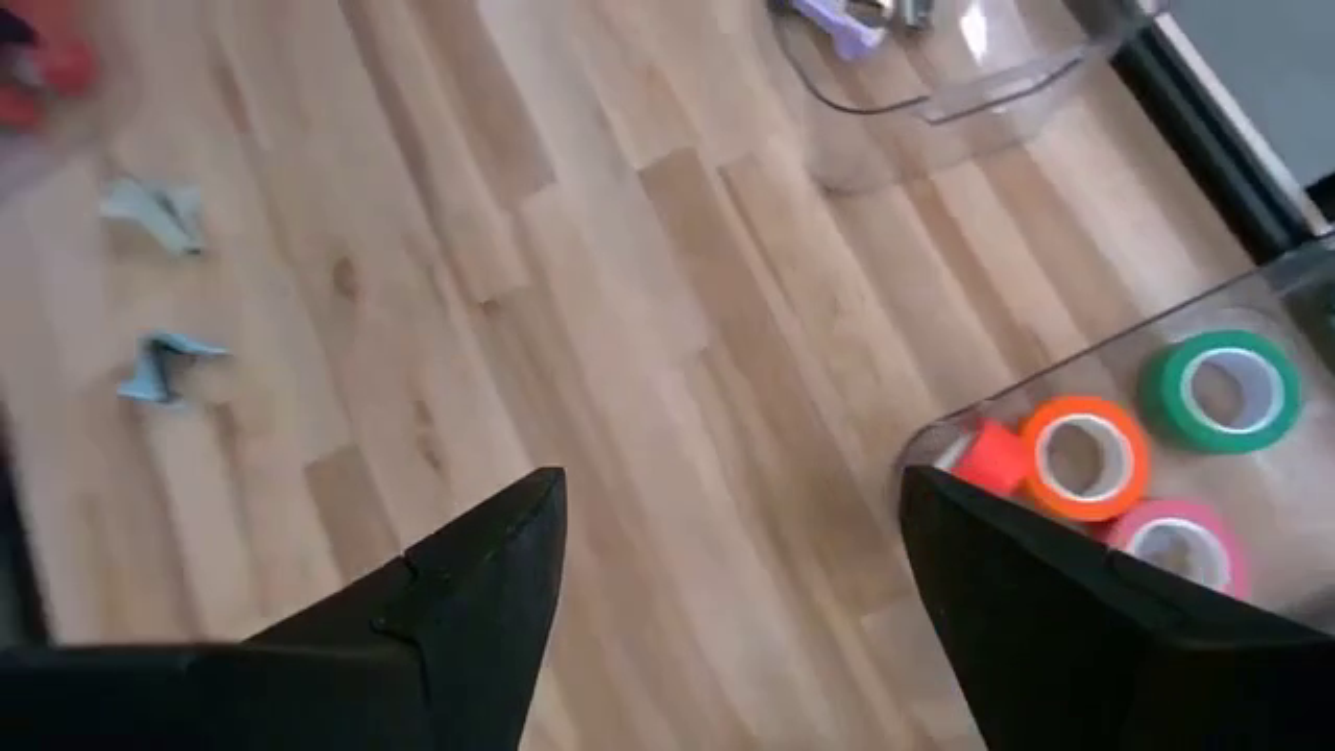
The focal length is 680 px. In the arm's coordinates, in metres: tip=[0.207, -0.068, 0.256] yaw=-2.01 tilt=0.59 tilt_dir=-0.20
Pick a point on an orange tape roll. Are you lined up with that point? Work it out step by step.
Orange tape roll: at (1100, 501)
Where the gripper would land: (777, 512)
Offset right in the picture ≈ 0.155 m
Offset up in the picture ≈ 0.003 m
Picture right, in the arm's axes = (cos(yaw), sin(yaw)) = (cos(-2.01), sin(-2.01)) = (-0.425, -0.905)
Picture up, in the arm's axes = (-sin(yaw), cos(yaw)) = (0.905, -0.425)
Move = offset right × picture right + offset up × picture up = 0.155 × (-0.425, -0.905) + 0.003 × (0.905, -0.425) = (-0.063, -0.142) m
New position = tip + move = (0.207, -0.068) + (-0.063, -0.142) = (0.144, -0.210) m
Distance to move = √((-0.063)² + (-0.142)²) = 0.155 m
Lined up (within 0.02 m)? 0.155 ≥ 0.02, so no
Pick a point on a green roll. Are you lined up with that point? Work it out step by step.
Green roll: at (1240, 353)
Where the gripper would land: (777, 512)
Offset right in the picture ≈ 0.228 m
Offset up in the picture ≈ 0.074 m
Picture right, in the arm's axes = (cos(yaw), sin(yaw)) = (cos(-2.01), sin(-2.01)) = (-0.425, -0.905)
Picture up, in the arm's axes = (-sin(yaw), cos(yaw)) = (0.905, -0.425)
Move = offset right × picture right + offset up × picture up = 0.228 × (-0.425, -0.905) + 0.074 × (0.905, -0.425) = (-0.030, -0.238) m
New position = tip + move = (0.207, -0.068) + (-0.030, -0.238) = (0.177, -0.306) m
Distance to move = √((-0.030)² + (-0.238)²) = 0.240 m
Lined up (within 0.02 m)? 0.240 ≥ 0.02, so no
